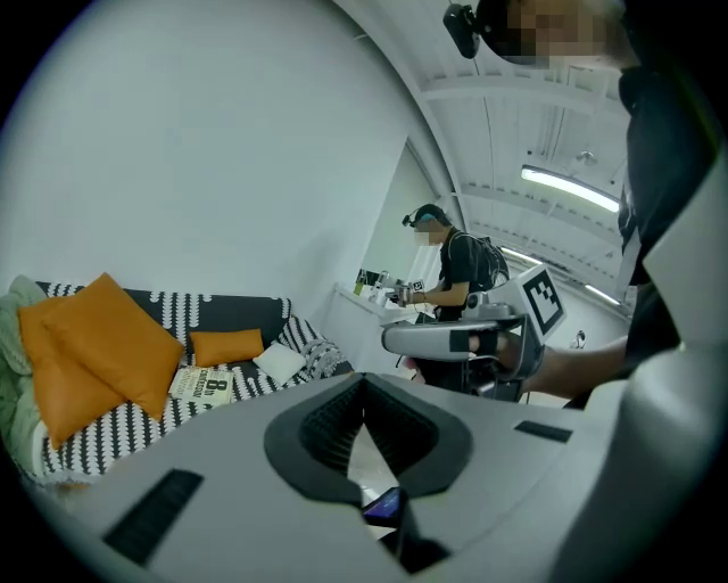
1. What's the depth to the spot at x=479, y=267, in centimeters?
86.1 centimeters
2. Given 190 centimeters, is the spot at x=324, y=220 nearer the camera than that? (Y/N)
Y
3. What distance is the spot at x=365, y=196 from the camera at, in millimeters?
1283 millimeters
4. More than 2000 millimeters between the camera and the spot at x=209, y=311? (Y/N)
N
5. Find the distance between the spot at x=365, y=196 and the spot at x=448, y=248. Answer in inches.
30.8 inches
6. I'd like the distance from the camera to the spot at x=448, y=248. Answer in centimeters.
94.9 centimeters
